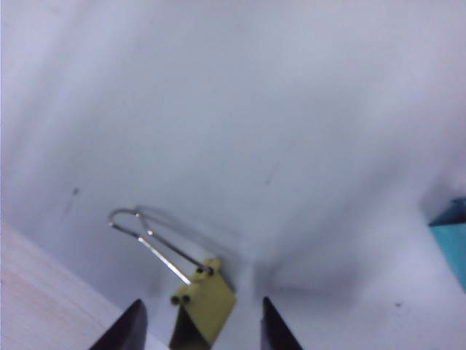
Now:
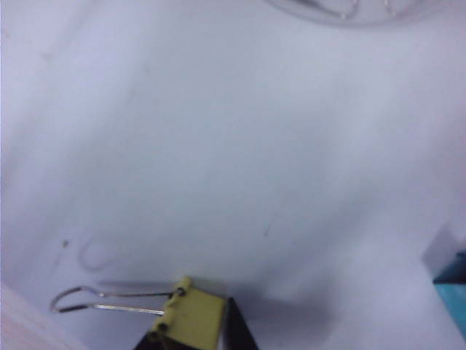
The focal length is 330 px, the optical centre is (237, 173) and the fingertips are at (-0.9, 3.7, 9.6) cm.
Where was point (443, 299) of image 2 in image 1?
[439, 241]
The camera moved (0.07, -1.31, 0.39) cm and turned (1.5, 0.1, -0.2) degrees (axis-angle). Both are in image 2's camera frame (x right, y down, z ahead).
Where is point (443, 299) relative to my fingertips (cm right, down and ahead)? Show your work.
Match in image 1: (439, 241)
Lens distortion: small
Corrected for the turn = (439, 241) rotated by (-1.5, -0.1, 0.2) degrees = (439, 251)
Shift in y = 251 − 299 = -48 px
Pixels from centre = 251 − 173 = 78 px
Depth = (focal length × move down − pixels from centre × move ahead) ÷ shift = (330 × (-1.31) − 78 × 0.39) ÷ (-48) = (-432.3 − 30.42) ÷ (-48) = -462.72 ÷ (-48) = 9.6 cm
Right of the camera = (x − centre x) × depth ÷ focal length = (443 − 237) × 9.6 ÷ 330 = 6.0 cm
Down from the camera = (y − centre y) × depth ÷ focal length = (299 − 173) × 9.6 ÷ 330 = 3.7 cm
From the fingertips = (right, down, depth) − fingertips = (6.0, 3.7, 9.6) − (-0.9, 3.7, 9.6) = (6.9, 0.0, 0.0) cm
Would closing now pinch that exact spot? no
